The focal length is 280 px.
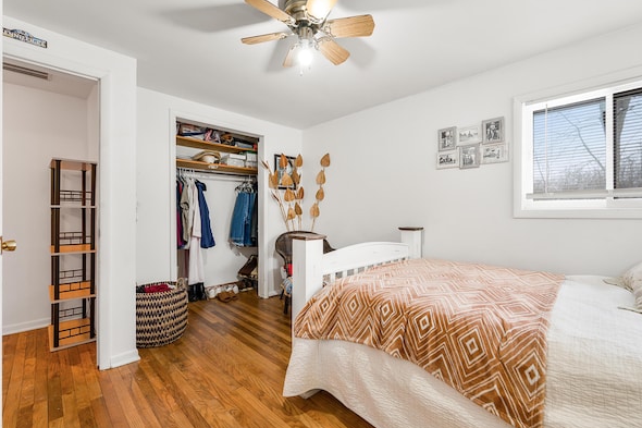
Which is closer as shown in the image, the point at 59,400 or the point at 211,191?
the point at 59,400

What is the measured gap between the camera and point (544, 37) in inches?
70.8

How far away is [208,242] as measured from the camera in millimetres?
3462

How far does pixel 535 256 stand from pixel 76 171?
153 inches

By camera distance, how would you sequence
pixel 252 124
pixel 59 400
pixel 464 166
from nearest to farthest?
1. pixel 59 400
2. pixel 464 166
3. pixel 252 124

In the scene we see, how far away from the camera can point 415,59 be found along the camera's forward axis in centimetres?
206

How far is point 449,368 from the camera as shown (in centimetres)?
109

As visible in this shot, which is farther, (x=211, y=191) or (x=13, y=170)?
(x=211, y=191)

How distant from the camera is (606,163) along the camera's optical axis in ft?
6.09

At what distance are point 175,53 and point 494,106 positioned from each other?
241 centimetres

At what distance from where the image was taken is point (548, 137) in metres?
2.07

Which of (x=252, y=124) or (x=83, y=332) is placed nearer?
(x=83, y=332)

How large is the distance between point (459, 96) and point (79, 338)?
3706 mm

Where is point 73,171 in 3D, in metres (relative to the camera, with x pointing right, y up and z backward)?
(-2.26, 0.39, -2.58)

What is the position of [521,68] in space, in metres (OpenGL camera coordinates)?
(1.48, 1.08, -2.07)

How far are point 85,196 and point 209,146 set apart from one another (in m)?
1.35

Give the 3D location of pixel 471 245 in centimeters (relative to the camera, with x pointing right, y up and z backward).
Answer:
(124, -26, -232)

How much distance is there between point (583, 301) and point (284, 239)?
8.78 feet

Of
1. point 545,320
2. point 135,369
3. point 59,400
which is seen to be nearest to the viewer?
point 545,320

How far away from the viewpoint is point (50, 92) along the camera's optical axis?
262cm

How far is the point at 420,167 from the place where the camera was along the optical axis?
2631 millimetres

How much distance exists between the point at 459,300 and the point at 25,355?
2934 mm

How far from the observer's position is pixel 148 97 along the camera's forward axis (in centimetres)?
259
